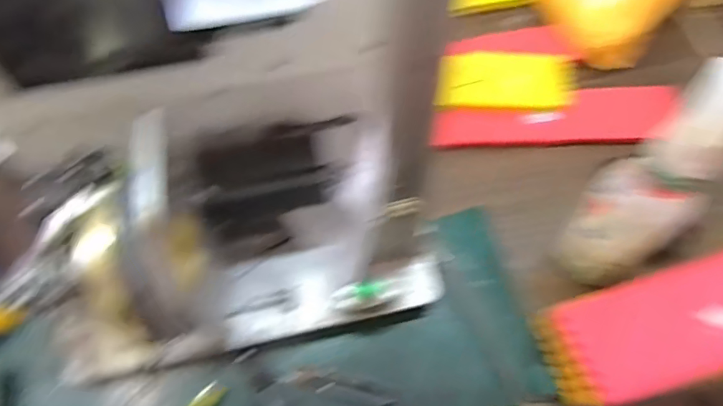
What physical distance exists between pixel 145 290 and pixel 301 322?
19.5cm

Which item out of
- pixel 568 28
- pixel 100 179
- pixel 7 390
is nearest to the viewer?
pixel 100 179

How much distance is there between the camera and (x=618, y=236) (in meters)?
0.428

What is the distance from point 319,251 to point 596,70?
16.36 inches

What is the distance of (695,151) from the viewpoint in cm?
34.5

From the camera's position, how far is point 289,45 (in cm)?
36.0

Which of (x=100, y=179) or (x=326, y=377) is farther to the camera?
(x=326, y=377)

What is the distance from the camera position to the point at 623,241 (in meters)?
0.428

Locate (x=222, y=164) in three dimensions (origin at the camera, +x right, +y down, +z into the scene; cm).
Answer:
(-11.7, -3.1, 41.9)

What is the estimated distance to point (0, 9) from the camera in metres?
0.281

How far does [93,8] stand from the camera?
1.106ft

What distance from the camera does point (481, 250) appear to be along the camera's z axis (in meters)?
0.506

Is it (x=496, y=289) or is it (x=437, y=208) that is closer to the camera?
(x=496, y=289)

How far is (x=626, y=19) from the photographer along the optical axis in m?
0.605

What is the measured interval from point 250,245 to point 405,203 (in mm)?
195

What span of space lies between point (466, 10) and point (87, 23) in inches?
19.08

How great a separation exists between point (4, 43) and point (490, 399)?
0.445 metres

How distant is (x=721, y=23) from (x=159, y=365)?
2.557 ft

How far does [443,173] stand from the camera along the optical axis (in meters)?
0.563

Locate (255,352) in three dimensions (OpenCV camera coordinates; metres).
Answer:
(-0.100, 0.142, 0.461)

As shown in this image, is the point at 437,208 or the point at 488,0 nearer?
the point at 437,208

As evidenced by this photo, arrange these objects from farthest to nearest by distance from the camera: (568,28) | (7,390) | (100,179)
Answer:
(568,28), (7,390), (100,179)

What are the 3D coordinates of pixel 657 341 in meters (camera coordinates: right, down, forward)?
(0.231, 0.109, 0.385)
